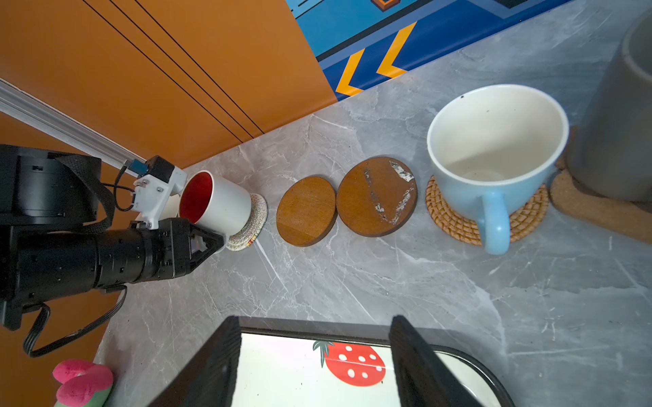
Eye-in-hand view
<question>Set the gripper width for the plain brown wooden disc at (377, 192): how wide is it?</question>
<answer>0.106 metres</answer>
<question>How far from the plain brown wooden disc at (377, 192) is the light blue cup at (499, 132)?</question>
<answer>0.141 metres</answer>
<question>What's the range from the camera to the light blue cup?</question>
<answer>0.201 metres</answer>
<question>Which is nearer to us in this shot, the plain brown wooden disc at (377, 192) or the tan rattan coaster?</question>
<answer>the tan rattan coaster</answer>
